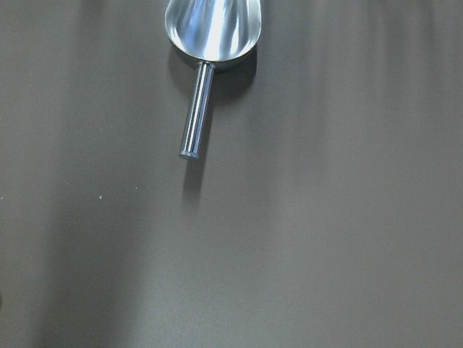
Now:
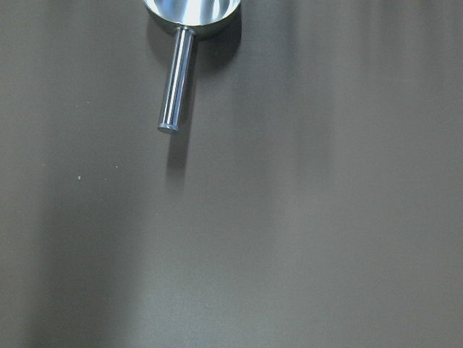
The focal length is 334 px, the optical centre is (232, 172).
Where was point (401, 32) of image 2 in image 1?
[405, 69]
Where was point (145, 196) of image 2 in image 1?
[161, 217]
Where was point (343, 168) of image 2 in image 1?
[348, 195]
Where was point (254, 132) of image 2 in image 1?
[266, 159]
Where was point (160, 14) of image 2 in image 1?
[184, 49]
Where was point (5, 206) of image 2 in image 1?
[29, 223]
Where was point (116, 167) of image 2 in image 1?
[136, 188]
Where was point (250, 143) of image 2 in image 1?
[262, 169]
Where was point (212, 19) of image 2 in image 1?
[230, 54]
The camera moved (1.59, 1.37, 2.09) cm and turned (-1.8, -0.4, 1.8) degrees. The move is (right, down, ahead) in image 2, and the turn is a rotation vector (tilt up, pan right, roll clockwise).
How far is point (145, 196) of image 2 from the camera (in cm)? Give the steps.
Match in image 1: (161, 217)
Lens distortion: small
With the camera's turn undone = (161, 217) rotated by (1.8, 0.4, -1.8) degrees = (165, 208)
Shift in x = 165 - 145 = 20 px
Pixels from centre = 165 - 232 = -67 px
Depth = (focal length * move right - pixels from centre * move ahead) / shift = (334 * 1.59 - (-67) * 2.09) / 20 = (531.06 - (-140.03)) / 20 = 671.09 / 20 = 33.6 cm
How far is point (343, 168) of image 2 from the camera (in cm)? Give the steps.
Match in image 1: (348, 195)
Lens distortion: small
With the camera's turn undone = (348, 195) rotated by (1.8, 0.4, -1.8) degrees = (351, 181)
Shift in y = 181 - 168 = 13 px
Pixels from centre = 181 - 172 = 9 px
Depth = (focal length * move down - pixels from centre * move ahead) / shift = (334 * 1.37 - 9 * 2.09) / 13 = (457.58 - 18.81) / 13 = 438.77 / 13 = 33.8 cm
